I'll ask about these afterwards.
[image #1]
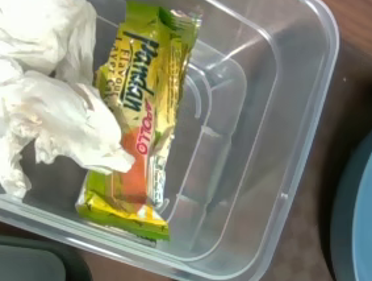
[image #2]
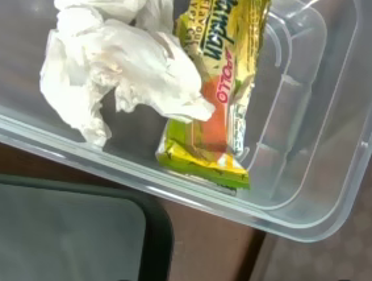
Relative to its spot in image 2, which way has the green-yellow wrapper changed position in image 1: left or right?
Left.
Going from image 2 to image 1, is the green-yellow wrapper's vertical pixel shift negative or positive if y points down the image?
Positive.
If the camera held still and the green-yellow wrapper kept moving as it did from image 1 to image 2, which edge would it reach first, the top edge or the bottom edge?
The top edge.
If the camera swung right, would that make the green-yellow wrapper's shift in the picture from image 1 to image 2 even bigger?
No.
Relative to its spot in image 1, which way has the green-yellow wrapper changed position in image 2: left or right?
Right.
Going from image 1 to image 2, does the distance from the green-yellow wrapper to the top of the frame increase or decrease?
Decrease.
